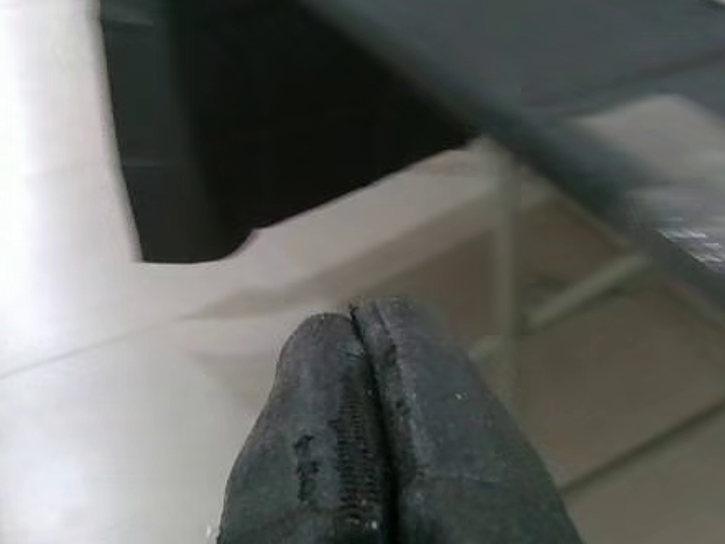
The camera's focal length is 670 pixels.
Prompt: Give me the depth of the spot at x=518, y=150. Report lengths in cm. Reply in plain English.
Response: The camera is separated from the spot at x=518, y=150 by 27.6 cm.

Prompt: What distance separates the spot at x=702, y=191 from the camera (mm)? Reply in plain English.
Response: The spot at x=702, y=191 sits 249 mm from the camera.

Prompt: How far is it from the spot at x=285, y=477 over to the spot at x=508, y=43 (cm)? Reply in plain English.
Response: The estimated distance from the spot at x=508, y=43 to the spot at x=285, y=477 is 30.5 cm.

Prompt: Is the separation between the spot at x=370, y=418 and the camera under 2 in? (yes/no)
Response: No.

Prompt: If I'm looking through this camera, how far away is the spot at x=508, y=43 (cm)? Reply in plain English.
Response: The spot at x=508, y=43 has a depth from the camera of 33.0 cm.

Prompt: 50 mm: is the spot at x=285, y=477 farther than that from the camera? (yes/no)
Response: Yes.

